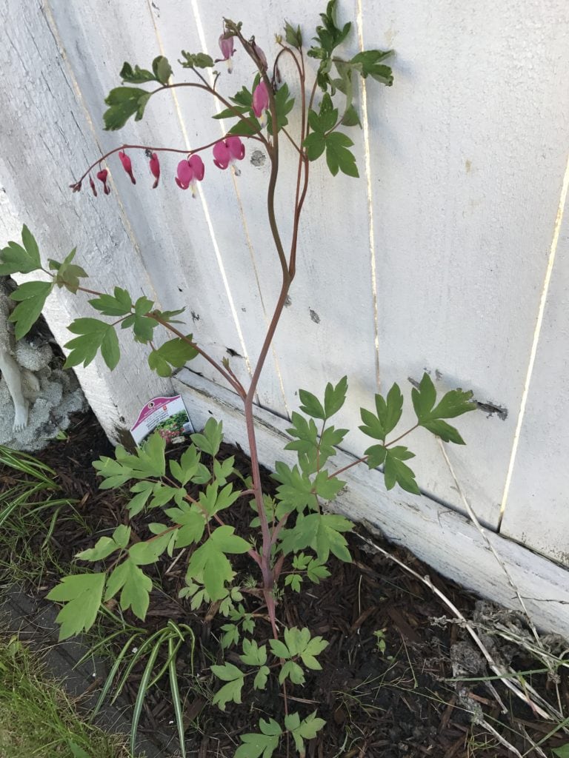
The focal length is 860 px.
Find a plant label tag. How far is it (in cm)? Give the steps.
Position in the image: (162, 420)
Opposite edges: (130, 428), (187, 414)
Apparent size = sqrt((187 - 130)^2 + (428 - 414)^2) = 59 px
Actual size ≈ 9.3 cm
Depth = focal length * actual size / apparent size = 860 * 9.3 / 59 = 135.6 cm
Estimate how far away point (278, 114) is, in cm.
83.1
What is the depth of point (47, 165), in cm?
105.2
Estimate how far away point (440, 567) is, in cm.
115.4
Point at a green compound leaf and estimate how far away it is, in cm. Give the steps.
Position in the image: (216, 561)
Opposite edges: (206, 590), (231, 526)
Apparent size = sqrt((231 - 206)^2 + (590 - 526)^2) = 69 px
Actual size ≈ 6.9 cm
Depth = focal length * actual size / apparent size = 860 * 6.9 / 69 = 86.0 cm
